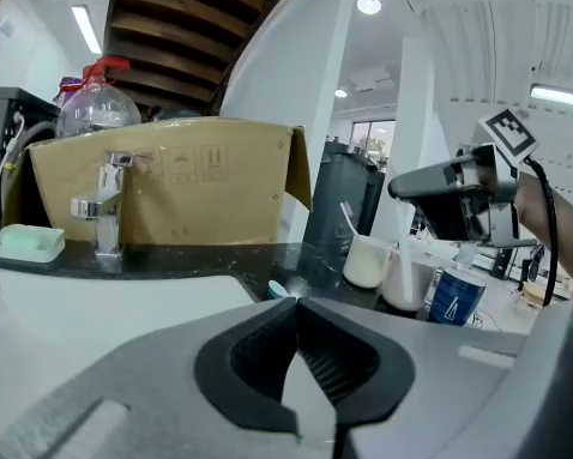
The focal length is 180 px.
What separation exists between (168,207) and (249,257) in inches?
7.68

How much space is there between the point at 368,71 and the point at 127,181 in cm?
473.8

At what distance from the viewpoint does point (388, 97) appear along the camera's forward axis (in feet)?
10.236

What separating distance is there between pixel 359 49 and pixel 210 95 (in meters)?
3.072

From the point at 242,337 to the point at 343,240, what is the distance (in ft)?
3.817

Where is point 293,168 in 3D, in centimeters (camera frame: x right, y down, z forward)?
(1.7, -16.4, 46.6)

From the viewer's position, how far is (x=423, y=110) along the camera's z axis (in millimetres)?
947

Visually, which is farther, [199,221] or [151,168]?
[199,221]

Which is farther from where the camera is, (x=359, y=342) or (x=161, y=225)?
(x=161, y=225)

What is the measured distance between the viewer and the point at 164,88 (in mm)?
1287

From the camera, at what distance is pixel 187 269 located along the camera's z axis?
0.945ft

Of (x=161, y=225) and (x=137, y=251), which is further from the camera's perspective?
(x=161, y=225)

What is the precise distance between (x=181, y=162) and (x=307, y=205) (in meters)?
0.366

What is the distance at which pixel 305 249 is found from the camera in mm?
511

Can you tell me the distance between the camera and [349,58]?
2.637 metres

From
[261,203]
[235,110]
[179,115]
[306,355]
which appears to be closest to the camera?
[306,355]

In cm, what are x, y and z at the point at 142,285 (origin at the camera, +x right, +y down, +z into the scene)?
(-21.0, 8.6, 22.4)

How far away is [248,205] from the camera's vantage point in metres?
0.406

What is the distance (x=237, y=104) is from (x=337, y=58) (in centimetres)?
115.1

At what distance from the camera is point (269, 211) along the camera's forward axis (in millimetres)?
445

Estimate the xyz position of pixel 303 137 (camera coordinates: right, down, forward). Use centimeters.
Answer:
(3.8, -20.8, 37.5)

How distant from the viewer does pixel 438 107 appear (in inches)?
72.12

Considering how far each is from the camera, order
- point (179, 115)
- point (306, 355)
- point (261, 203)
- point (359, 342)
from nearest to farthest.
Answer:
1. point (359, 342)
2. point (306, 355)
3. point (261, 203)
4. point (179, 115)
